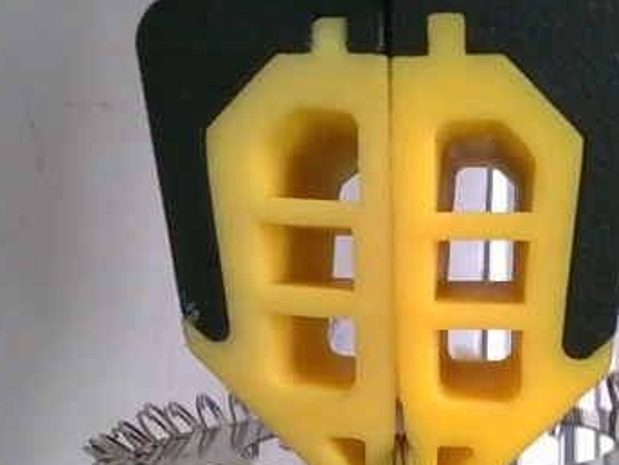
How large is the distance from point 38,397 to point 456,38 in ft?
1.006

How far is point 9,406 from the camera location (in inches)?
12.88

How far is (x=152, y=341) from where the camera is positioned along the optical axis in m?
0.337

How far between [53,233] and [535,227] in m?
0.310

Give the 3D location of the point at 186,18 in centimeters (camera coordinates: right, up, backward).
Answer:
(-1.2, 2.1, -7.5)

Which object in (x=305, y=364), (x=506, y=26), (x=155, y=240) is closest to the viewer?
(x=506, y=26)

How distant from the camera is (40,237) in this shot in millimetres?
348

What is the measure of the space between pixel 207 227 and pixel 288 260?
0.010m

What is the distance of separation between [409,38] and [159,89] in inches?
1.05

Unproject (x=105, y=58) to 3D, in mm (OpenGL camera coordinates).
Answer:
(-99, 85, -372)

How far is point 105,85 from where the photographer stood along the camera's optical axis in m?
0.368

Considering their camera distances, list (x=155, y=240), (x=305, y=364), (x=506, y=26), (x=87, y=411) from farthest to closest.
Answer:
(x=155, y=240)
(x=87, y=411)
(x=305, y=364)
(x=506, y=26)

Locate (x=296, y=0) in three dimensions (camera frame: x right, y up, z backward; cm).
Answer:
(-0.1, 2.3, -7.3)

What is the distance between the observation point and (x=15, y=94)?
0.365 m

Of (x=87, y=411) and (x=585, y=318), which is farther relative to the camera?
(x=87, y=411)

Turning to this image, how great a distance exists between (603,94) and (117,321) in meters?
0.300

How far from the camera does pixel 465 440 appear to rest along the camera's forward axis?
0.271 feet

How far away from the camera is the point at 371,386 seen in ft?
0.273

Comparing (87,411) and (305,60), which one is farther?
(87,411)

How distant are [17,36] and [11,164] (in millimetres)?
65

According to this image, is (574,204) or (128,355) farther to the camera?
(128,355)

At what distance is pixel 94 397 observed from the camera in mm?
329

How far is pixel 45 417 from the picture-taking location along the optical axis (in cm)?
32.6
